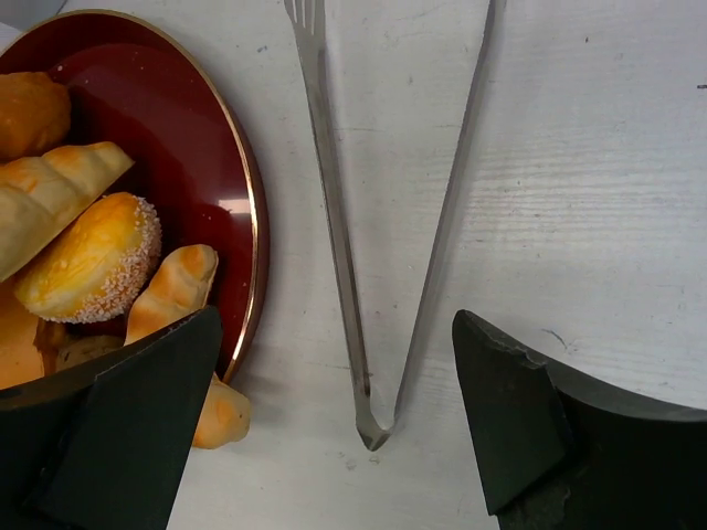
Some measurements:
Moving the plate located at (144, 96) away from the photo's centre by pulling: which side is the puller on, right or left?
Left
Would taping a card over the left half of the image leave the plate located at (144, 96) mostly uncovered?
No
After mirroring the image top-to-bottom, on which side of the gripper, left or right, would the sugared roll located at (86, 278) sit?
Left
